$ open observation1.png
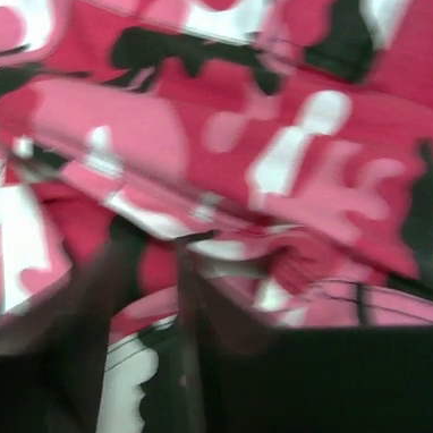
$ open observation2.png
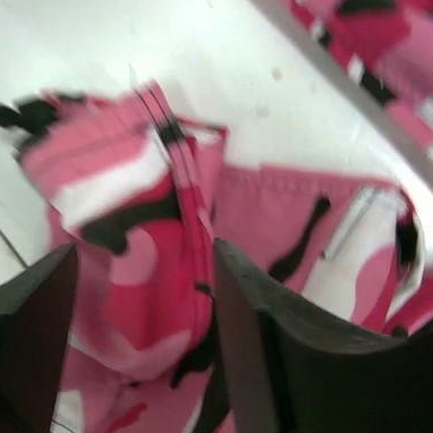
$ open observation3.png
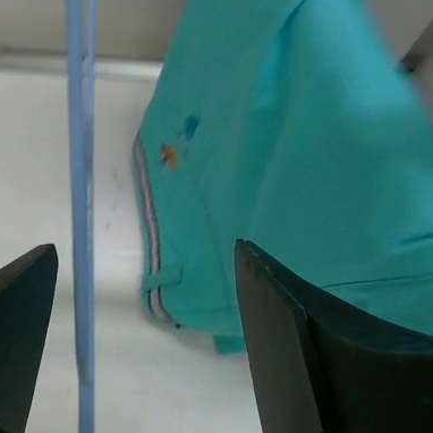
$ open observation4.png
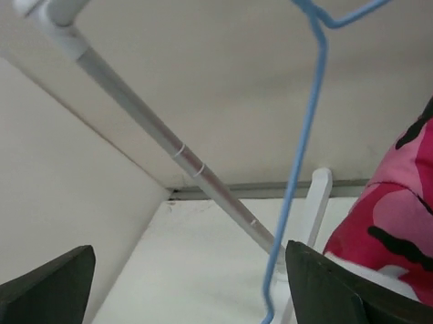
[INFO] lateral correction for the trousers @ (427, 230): right
